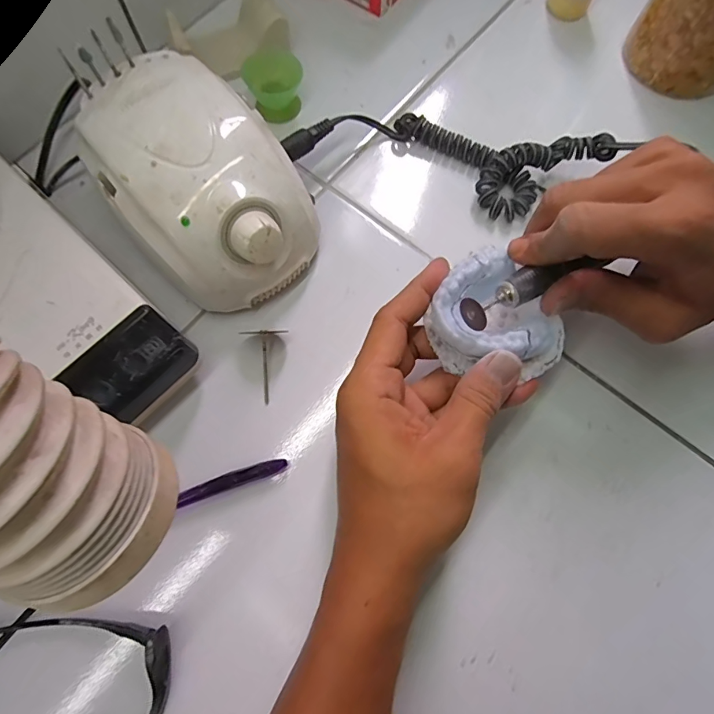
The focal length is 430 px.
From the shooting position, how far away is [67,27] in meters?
0.323

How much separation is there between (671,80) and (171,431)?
46.0 cm

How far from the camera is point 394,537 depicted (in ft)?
0.637

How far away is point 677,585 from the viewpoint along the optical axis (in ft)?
0.844

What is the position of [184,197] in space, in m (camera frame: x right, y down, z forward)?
(-0.094, -0.088, 0.237)

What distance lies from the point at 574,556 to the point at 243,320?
0.845ft

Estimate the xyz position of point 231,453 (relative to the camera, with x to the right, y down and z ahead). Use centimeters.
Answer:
(-7.7, 6.0, 26.6)

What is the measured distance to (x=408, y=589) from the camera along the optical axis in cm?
19.5

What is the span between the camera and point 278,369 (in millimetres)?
286

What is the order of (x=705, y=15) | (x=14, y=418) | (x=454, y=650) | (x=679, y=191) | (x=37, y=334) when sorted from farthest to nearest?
(x=705, y=15)
(x=454, y=650)
(x=37, y=334)
(x=679, y=191)
(x=14, y=418)

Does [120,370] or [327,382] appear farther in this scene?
[327,382]

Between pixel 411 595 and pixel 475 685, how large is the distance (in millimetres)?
96

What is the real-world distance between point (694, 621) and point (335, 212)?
346 mm

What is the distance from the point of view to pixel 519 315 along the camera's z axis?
246 millimetres

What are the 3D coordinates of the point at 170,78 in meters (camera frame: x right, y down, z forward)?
(-0.107, -0.159, 0.247)

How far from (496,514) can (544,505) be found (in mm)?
32

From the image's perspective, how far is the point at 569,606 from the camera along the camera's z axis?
25.5 centimetres

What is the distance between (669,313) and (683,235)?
0.150 ft

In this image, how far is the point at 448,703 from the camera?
0.236 metres

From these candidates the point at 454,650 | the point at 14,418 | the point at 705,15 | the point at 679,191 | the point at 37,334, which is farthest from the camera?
the point at 705,15

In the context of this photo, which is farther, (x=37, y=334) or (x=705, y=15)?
(x=705, y=15)

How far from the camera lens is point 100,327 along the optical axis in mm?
221

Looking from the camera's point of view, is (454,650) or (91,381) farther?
(454,650)
